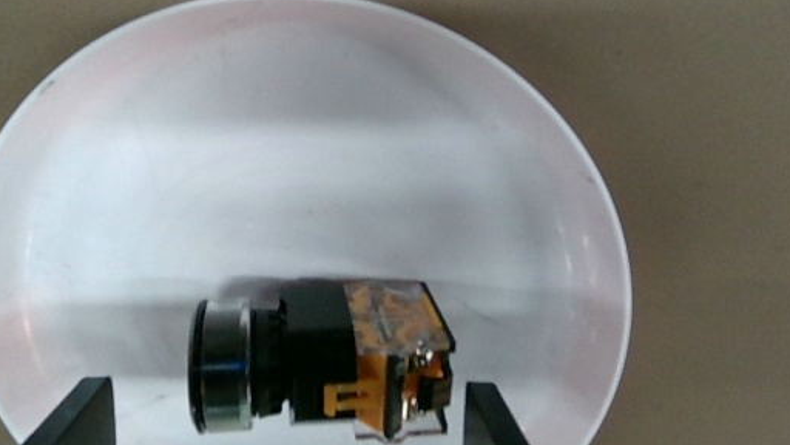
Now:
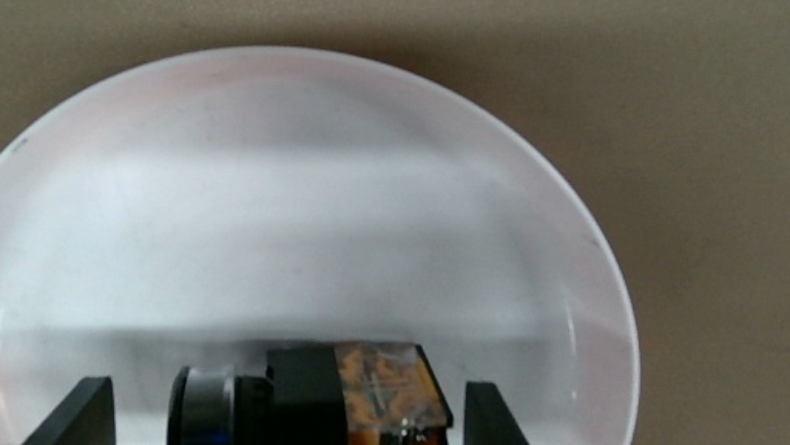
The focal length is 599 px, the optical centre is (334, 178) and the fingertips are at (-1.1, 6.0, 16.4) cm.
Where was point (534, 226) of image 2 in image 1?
[536, 169]
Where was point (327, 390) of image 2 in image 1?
[338, 319]
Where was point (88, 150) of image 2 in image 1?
[109, 96]
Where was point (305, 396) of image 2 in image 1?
[317, 324]
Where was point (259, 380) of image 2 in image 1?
[274, 312]
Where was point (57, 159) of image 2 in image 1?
[80, 104]
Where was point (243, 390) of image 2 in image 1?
[258, 321]
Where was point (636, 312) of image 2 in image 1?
[630, 254]
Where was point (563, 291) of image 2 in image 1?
[562, 232]
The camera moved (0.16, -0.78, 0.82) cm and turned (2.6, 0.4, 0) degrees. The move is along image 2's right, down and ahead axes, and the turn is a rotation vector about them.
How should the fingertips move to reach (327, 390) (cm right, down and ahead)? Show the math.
In image 1: (338, 319)
Lens distortion: small
Without the rotation = (338, 319) rotated by (-2.6, -0.4, 0) degrees = (334, 348)
Disparity in y = 348 − 390 = -42 px
Pixels from centre = 348 − 178 = 170 px
Depth = (focal length × move down − pixels from centre × move ahead) ÷ disparity = (599 × (-0.78) − 170 × 0.82) ÷ (-42) = (-467.22 − 139.4) ÷ (-42) = -606.62 ÷ (-42) = 14.4 cm
Right of the camera = (x − centre x) × depth ÷ focal length = (327 − 334) × 14.4 ÷ 599 = -0.2 cm
Down from the camera = (y − centre y) × depth ÷ focal length = (390 − 178) × 14.4 ÷ 599 = 5.1 cm
Offset = (right, down, depth) − fingertips = (-0.2, 5.1, 14.4) − (-1.1, 6.0, 16.4) = (0.9, -0.9, -2.0) cm
Between the fingers? maybe
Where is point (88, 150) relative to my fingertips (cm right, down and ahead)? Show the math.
In image 1: (109, 96)
Lens distortion: small
Without the rotation = (109, 96) rotated by (-2.6, -0.4, 0) degrees = (105, 123)
Disparity in y = 123 − 150 = -27 px
Pixels from centre = 123 − 178 = -55 px
Depth = (focal length × move down − pixels from centre × move ahead) ÷ disparity = (599 × (-0.78) − (-55) × 0.82) ÷ (-27) = (-467.22 − (-45.1)) ÷ (-27) = -422.12 ÷ (-27) = 15.6 cm
Right of the camera = (x − centre x) × depth ÷ focal length = (88 − 334) × 15.6 ÷ 599 = -6.4 cm
Down from the camera = (y − centre y) × depth ÷ focal length = (150 − 178) × 15.6 ÷ 599 = -0.7 cm
Offset = (right, down, depth) − fingertips = (-6.4, -0.7, 15.6) − (-1.1, 6.0, 16.4) = (-5.3, -6.7, -0.8) cm
Between the fingers? no
